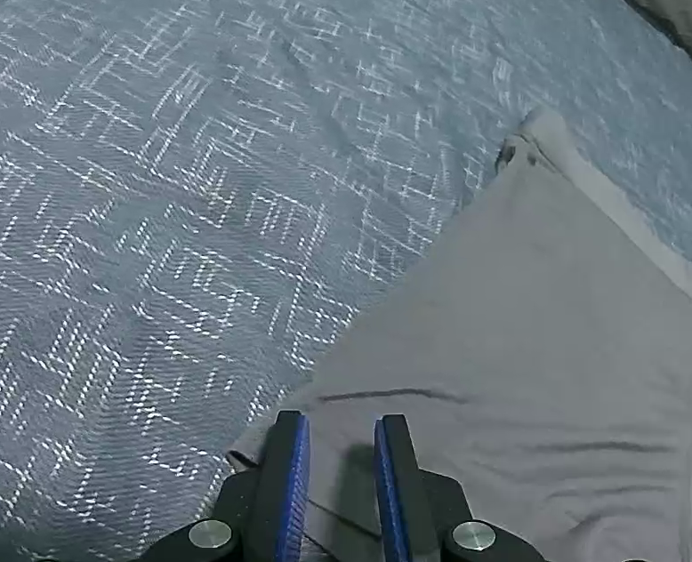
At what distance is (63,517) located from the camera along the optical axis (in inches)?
3.78

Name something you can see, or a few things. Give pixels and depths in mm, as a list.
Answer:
- grey garment [560,351]: 191 mm

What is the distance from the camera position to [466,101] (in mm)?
254

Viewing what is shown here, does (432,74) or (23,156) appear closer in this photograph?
(23,156)

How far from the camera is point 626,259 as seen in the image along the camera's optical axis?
249 mm

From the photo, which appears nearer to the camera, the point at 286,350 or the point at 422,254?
the point at 286,350

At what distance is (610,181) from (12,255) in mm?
292

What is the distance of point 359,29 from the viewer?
245 mm

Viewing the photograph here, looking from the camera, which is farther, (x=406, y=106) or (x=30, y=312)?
(x=406, y=106)

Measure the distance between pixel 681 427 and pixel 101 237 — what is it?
23.6 centimetres

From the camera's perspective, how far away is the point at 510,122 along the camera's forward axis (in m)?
0.266

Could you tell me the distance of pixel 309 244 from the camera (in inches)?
6.42

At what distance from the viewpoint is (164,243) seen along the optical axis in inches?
5.56

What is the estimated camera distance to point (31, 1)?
0.527ft

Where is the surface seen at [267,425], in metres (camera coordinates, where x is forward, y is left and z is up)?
(0.130, 0.019, -0.035)

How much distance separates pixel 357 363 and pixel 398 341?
1.7 centimetres

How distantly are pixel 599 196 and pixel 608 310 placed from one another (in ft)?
0.258

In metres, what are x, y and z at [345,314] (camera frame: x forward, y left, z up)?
(0.156, 0.000, -0.009)
